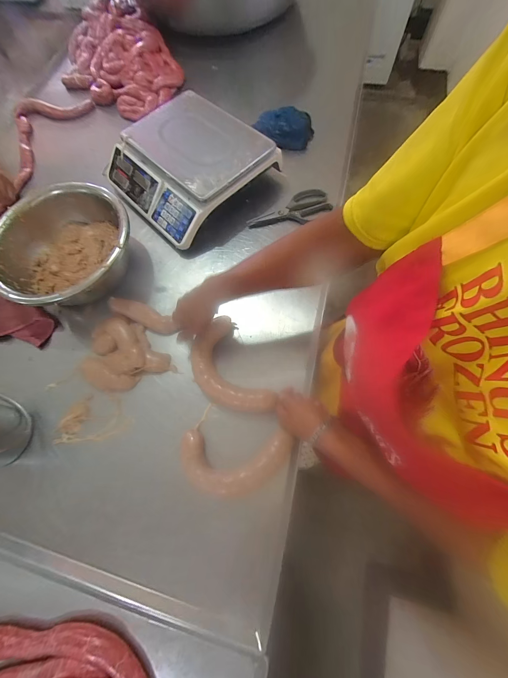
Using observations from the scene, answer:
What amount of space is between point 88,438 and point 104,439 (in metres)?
0.03

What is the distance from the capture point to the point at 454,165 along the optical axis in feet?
0.66

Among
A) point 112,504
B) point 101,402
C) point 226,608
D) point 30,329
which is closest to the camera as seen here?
point 226,608

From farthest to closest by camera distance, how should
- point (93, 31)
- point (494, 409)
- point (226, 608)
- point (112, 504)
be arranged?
point (93, 31), point (112, 504), point (226, 608), point (494, 409)

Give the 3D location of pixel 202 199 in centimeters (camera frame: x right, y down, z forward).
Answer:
(-10.9, -29.4, 54.2)

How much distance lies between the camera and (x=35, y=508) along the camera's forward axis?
0.44 metres

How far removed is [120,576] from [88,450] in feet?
0.67

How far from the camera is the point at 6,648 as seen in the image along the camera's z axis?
0.37 m

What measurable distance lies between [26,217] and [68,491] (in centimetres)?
55.3

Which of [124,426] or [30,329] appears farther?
[30,329]

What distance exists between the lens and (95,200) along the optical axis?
1.914ft

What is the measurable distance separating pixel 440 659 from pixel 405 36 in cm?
320.3

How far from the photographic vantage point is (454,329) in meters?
0.20

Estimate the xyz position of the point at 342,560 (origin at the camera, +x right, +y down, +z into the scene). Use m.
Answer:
(0.375, 0.942, 1.098)

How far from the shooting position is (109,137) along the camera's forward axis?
3.071 feet

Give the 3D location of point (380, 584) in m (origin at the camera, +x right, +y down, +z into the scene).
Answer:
(0.495, 0.959, 1.006)

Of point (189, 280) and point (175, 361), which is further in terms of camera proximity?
point (189, 280)

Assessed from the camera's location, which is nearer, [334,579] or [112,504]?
[112,504]

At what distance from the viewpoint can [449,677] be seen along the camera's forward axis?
66.2 cm

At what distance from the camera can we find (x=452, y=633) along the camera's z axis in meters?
0.74

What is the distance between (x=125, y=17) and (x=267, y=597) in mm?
1586

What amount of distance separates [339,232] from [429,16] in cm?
265.4

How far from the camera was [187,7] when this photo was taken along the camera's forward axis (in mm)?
826
